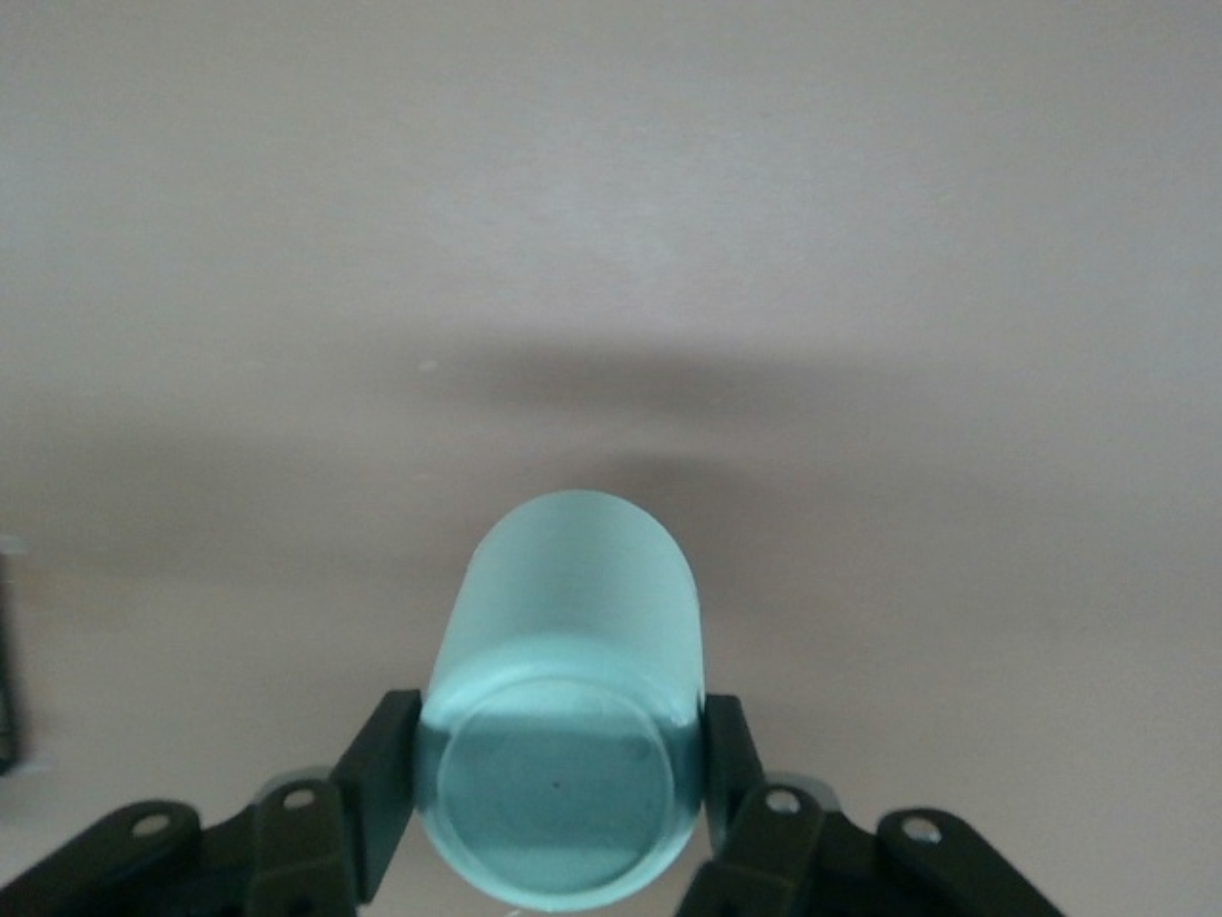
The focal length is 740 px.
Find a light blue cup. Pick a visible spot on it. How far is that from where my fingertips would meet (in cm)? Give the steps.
Where the fingertips would meet: pixel (567, 730), depth ≈ 16.4 cm
Light blue cup: pixel (558, 740), depth ≈ 13.9 cm
Ahead = object depth − fingertip depth = 13.9 − 16.4 = -2.5 cm
Right of the fingertips ≈ 0.0 cm
Down from the fingertips ≈ -0.7 cm
Distance = √(ahead² + right² + down²) = √((-2.5)² + 0.0² + (-0.7)²) = 2.6 cm
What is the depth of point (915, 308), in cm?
35.0
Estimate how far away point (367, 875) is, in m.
0.122
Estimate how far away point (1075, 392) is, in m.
0.357
